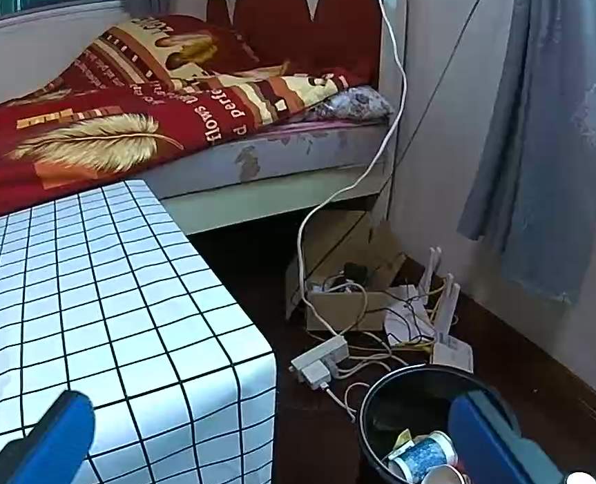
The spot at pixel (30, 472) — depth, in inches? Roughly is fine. Around 3 inches.
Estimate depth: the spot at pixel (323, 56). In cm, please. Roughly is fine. Somewhere near 127 centimetres.
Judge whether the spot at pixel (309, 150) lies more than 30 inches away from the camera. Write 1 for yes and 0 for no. 1
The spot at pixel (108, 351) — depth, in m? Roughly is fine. The camera is 0.34 metres from the spot at pixel (108, 351).
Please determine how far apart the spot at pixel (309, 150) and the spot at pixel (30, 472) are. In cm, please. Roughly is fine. I'd say 99 centimetres.
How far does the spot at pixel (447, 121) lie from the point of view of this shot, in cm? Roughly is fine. 102 centimetres from the camera.
